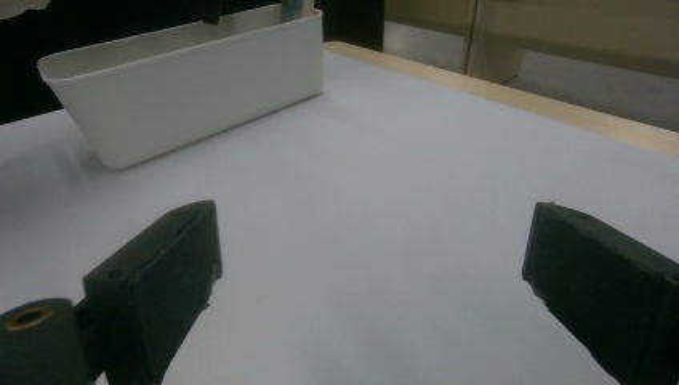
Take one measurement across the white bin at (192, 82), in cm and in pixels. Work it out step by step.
Real span: about 26.0 cm
Opposite edges: (73, 116), (322, 28)
Span in the image = sqrt((322 - 73)^2 + (116 - 28)^2) = 264 px
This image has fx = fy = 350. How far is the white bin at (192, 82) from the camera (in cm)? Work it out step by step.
Distance from the camera = focal length * real span / span in the image = 350 * 26.0 / 264 = 34.5 cm
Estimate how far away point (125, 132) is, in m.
0.32
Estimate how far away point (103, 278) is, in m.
0.06
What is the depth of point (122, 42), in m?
0.37
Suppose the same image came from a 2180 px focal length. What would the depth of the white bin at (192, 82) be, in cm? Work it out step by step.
Distance from the camera = focal length * real span / span in the image = 2180 * 26.0 / 264 = 214.7 cm
